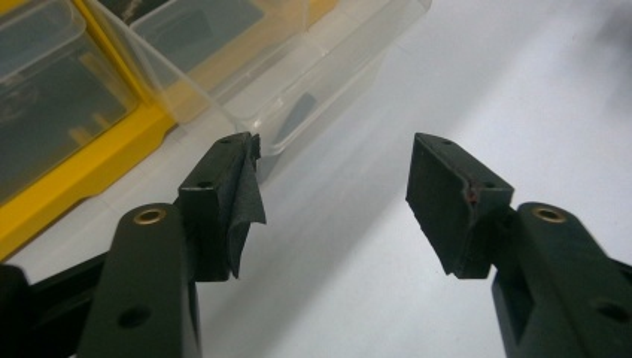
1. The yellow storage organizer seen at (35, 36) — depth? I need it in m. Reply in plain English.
Its depth is about 0.125 m.
